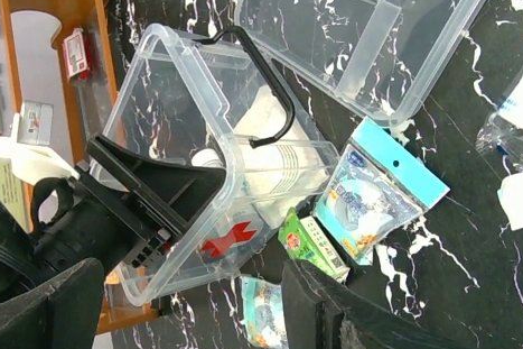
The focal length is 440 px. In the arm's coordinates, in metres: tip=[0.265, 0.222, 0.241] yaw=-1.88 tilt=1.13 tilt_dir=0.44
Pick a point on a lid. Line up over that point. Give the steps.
Lid: pixel (365, 19)
Where the gripper would land: (485, 213)
Error right in the image ≈ -0.098 m
Error up in the image ≈ 0.139 m
Image right, in the arm's axes = (cos(yaw), sin(yaw)) = (cos(-1.88), sin(-1.88)) = (-0.304, -0.953)
Image up, in the arm's axes = (-sin(yaw), cos(yaw)) = (0.953, -0.304)
Move = error right × image right + error up × image up = -0.098 × (-0.304, -0.953) + 0.139 × (0.953, -0.304) = (0.162, 0.051) m
Target = tip + move = (0.265, 0.222) + (0.162, 0.051) = (0.427, 0.273) m
Distance to move = √(0.162² + 0.051²) = 0.170 m
Lined up already (within 0.02 m)? 0.170 ≥ 0.02, so no
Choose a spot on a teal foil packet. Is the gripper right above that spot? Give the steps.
Teal foil packet: pixel (380, 187)
Where the gripper would land: (485, 213)
Error right in the image ≈ -0.067 m
Error up in the image ≈ 0.013 m
Image right, in the arm's axes = (cos(yaw), sin(yaw)) = (cos(-1.88), sin(-1.88)) = (-0.304, -0.953)
Image up, in the arm's axes = (-sin(yaw), cos(yaw)) = (0.953, -0.304)
Move = error right × image right + error up × image up = -0.067 × (-0.304, -0.953) + 0.013 × (0.953, -0.304) = (0.033, 0.060) m
Target = tip + move = (0.265, 0.222) + (0.033, 0.060) = (0.298, 0.282) m
Distance to move = √(0.033² + 0.060²) = 0.068 m
Lined up (within 0.02 m)? 0.068 ≥ 0.02, so no
